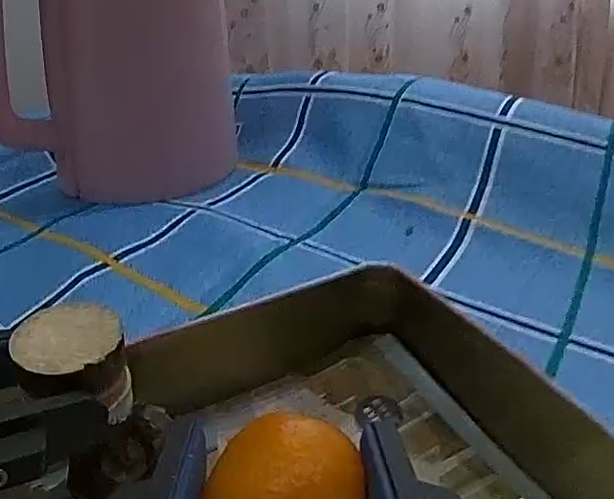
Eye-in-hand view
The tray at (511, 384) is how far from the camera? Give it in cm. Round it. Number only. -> 19
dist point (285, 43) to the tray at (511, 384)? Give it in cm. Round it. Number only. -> 93
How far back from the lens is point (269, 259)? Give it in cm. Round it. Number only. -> 31
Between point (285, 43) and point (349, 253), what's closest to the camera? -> point (349, 253)
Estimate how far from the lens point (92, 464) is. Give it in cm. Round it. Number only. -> 16
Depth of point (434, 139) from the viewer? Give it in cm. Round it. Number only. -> 38
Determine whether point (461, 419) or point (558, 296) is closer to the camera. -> point (461, 419)
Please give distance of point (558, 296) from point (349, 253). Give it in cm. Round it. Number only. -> 12
